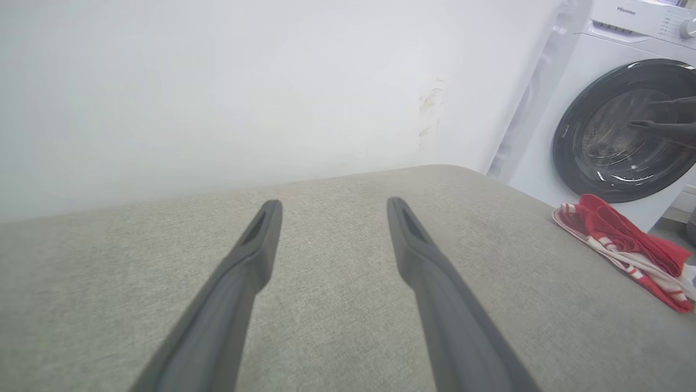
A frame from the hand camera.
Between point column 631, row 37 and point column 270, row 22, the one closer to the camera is point column 270, row 22.
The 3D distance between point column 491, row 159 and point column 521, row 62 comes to 36.1 centimeters.
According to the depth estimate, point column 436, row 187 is 45.7 centimeters from the camera.
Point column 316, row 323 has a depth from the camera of 18.5 centimeters.
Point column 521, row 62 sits 87.9 centimeters from the camera.
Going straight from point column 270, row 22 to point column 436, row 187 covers 38.6 centimeters.
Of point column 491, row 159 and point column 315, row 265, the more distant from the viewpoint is point column 491, row 159.
